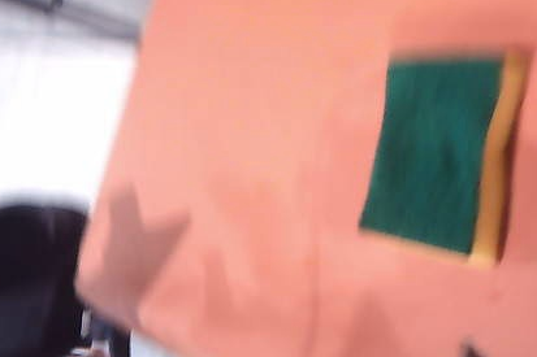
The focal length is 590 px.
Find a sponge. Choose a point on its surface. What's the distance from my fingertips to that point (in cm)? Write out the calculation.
Where the fingertips would meet: at (285, 347), depth ≈ 9.6 cm
Sponge: at (440, 157), depth ≈ 30.0 cm
Ahead = object depth - fingertip depth = 30.0 - 9.6 = 20.4 cm
Right of the fingertips ≈ 6.0 cm
Down from the fingertips ≈ -1.7 cm
Total distance = √(ahead² + right² + down²) = √(20.4² + 6.0² + (-1.7)²) = 21.3 cm
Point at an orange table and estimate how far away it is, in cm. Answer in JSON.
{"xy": [306, 3], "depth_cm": 44.8}
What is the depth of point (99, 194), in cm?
58.4
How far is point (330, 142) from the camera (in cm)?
39.3
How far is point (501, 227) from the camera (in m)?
0.30
